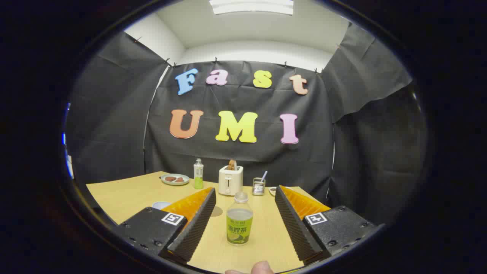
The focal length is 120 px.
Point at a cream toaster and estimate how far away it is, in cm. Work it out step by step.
Position in the image: (230, 180)
Opposite edges: (218, 180), (242, 181)
Apparent size = √((242 - 218)² + (181 - 180)²) = 24 px
Actual size ≈ 12.8 cm
Distance from the camera = focal length · actual size / apparent size = 120 · 12.8 / 24 = 64.0 cm
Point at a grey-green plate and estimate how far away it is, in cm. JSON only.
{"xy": [174, 179], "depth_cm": 67.1}
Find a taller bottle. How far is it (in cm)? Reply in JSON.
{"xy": [198, 174], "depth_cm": 67.7}
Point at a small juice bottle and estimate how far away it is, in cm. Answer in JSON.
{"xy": [239, 220], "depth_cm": 19.2}
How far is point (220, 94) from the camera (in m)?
1.004
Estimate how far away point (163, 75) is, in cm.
100.8
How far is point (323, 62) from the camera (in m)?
1.085
